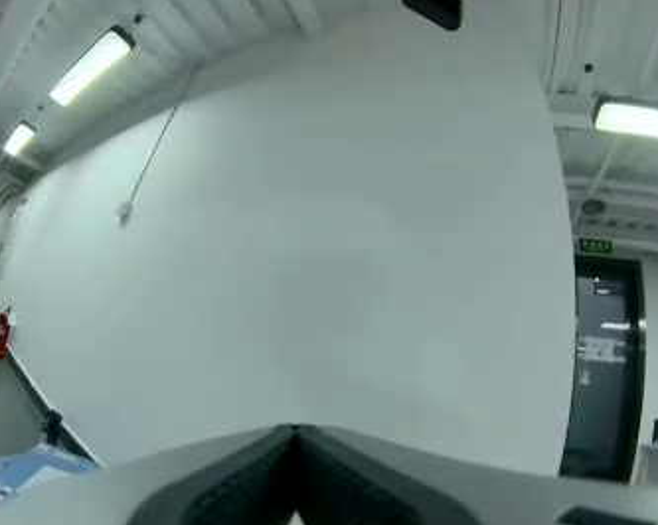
I'd like to know which is nearer the camera: the spot at (163, 150) or the spot at (566, 334).
Answer: the spot at (566, 334)
How far from the camera would you say the spot at (220, 83) is?
Answer: about 1.58 m
What is the depth value of the spot at (40, 391)?
Answer: about 1.21 m
Need depth of the spot at (83, 56) from the camera.
Answer: about 1.34 m
Of the spot at (321, 34) and the spot at (259, 174), which has the smaller depth?
Answer: the spot at (259, 174)
Between the spot at (83, 56) and the spot at (163, 150), how far is it?
Answer: about 0.93 m
